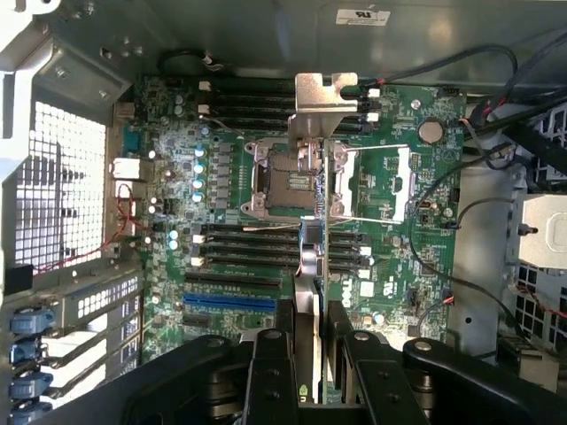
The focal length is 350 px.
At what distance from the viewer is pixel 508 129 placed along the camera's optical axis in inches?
12.05

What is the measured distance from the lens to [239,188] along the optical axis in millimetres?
322

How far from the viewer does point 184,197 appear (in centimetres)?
32.7

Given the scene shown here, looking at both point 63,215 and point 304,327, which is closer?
point 304,327

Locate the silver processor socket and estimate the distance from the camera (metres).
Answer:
(279, 177), 0.317 metres

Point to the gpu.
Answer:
(322,229)

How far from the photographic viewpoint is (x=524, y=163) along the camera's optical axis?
1.001 feet

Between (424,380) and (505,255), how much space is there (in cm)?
27.7

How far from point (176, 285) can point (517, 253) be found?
280 millimetres

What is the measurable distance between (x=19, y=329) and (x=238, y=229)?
173 mm

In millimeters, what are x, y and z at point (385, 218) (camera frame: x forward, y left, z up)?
(312, -92, -2)

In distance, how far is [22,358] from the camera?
215mm

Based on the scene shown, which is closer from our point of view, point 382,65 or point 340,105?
point 340,105

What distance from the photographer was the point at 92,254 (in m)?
0.28

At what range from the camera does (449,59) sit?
250 millimetres

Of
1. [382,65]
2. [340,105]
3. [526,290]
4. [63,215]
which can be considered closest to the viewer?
[340,105]

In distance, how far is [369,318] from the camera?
31.6 centimetres

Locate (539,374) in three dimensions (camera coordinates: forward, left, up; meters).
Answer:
(0.239, -0.178, -0.110)

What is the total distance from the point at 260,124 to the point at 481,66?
0.18 meters
